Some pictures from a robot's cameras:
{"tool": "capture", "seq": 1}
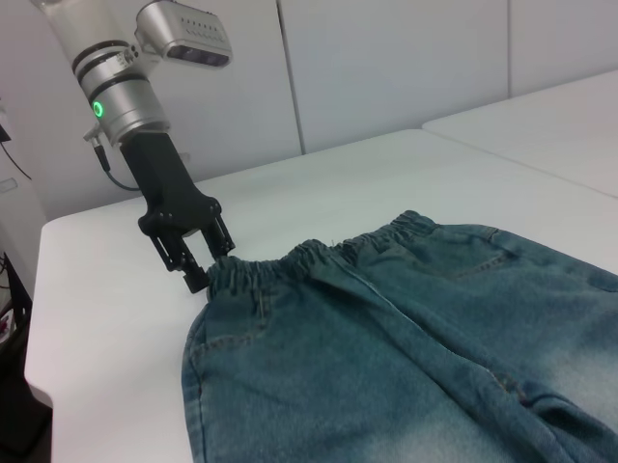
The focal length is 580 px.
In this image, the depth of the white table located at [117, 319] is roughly 0.559 m.
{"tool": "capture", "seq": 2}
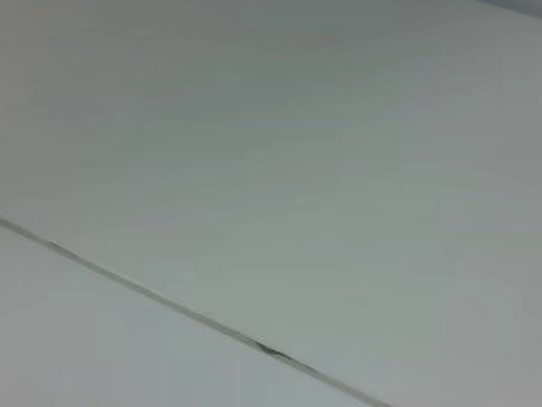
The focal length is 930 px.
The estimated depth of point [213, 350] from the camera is 0.371 m.
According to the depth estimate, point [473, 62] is 0.734 m from the camera.
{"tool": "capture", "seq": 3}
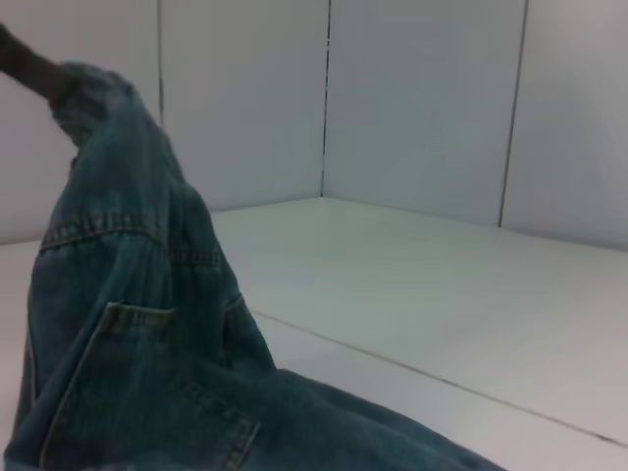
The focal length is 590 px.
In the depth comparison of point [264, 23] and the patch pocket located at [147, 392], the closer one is the patch pocket located at [147, 392].
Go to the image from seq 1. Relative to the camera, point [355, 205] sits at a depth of 0.718 m.
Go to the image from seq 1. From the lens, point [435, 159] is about 0.828 m away.
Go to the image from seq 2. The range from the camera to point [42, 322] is 0.370 m.
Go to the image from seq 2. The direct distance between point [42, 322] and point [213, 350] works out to 0.069 m.
